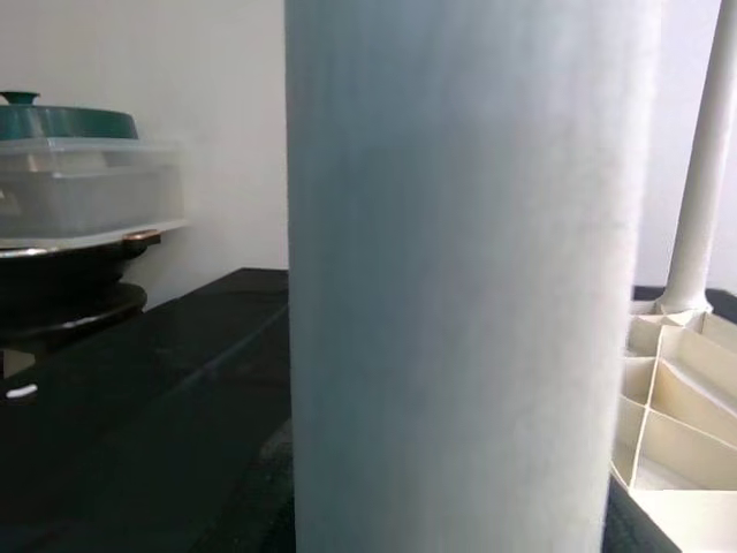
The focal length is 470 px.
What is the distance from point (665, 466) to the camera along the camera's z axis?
0.968 ft

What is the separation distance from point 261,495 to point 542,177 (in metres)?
0.057

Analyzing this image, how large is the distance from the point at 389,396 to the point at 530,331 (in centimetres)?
2.0

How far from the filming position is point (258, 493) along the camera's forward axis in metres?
0.066

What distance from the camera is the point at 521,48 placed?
0.050 meters

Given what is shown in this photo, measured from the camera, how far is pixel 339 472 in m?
0.064

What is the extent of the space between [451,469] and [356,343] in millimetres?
21

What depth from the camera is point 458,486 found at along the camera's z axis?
0.062m

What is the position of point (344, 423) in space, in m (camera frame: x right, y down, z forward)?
(-0.003, 0.021, 0.063)

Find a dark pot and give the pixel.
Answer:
(60, 274)

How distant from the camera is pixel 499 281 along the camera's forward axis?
0.184 feet

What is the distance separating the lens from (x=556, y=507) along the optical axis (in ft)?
0.206

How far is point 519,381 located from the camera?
0.059 meters

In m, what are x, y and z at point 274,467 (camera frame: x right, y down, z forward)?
(-0.015, 0.030, 0.071)
